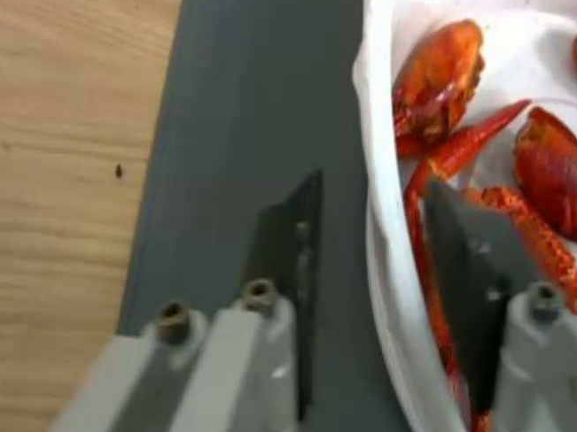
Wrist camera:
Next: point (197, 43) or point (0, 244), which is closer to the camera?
Point (0, 244).
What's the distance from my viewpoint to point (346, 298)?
16.9 centimetres.
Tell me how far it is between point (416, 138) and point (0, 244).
15.1 centimetres.
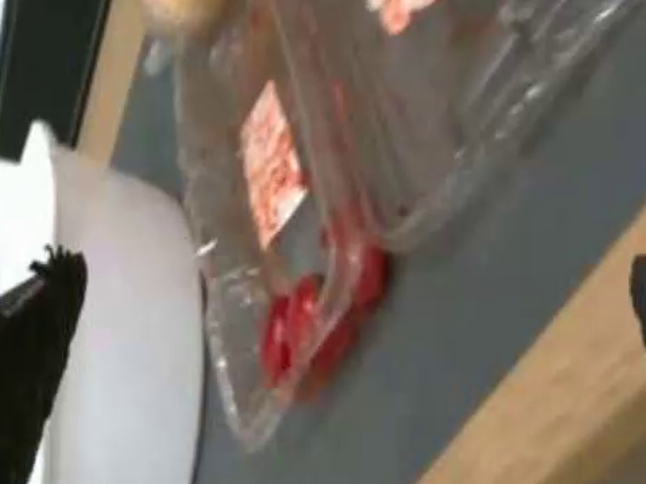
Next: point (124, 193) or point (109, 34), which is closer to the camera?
Point (124, 193).
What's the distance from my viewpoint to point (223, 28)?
40.1 centimetres.
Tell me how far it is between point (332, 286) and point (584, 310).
9.3 centimetres.
